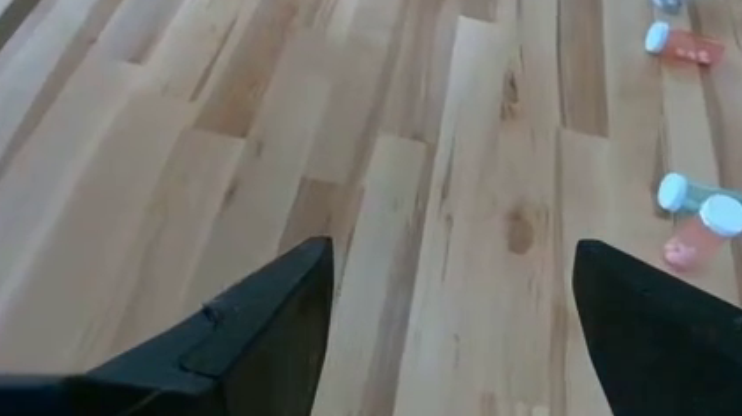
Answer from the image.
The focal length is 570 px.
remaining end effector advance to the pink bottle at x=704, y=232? 22 cm
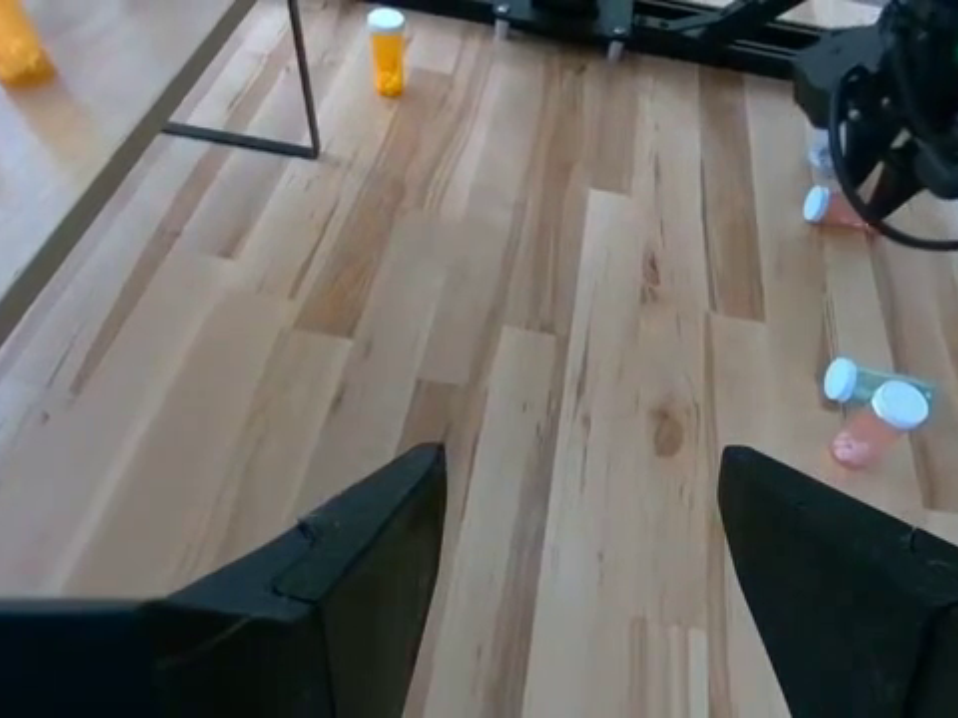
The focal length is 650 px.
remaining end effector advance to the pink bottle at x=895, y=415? 21 cm
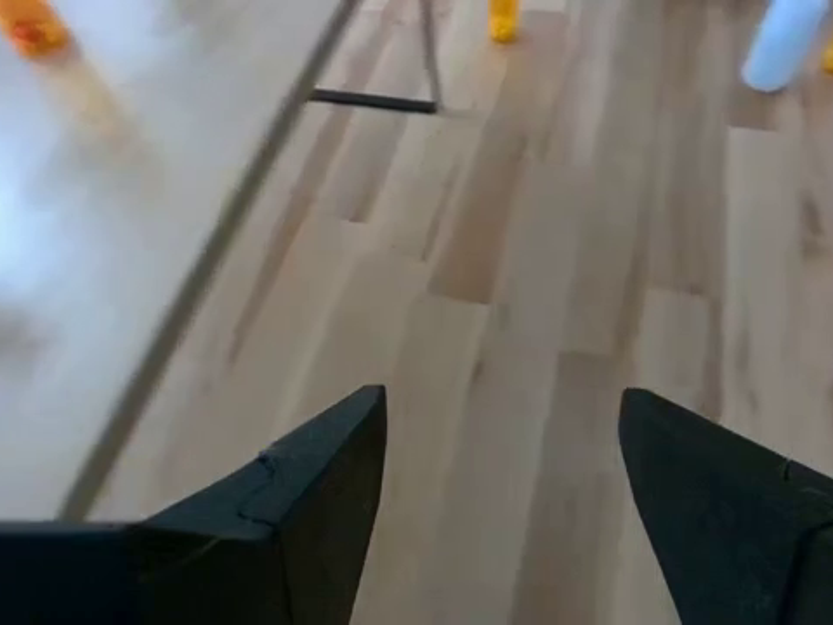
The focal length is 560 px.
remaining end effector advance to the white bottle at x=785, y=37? 31 cm
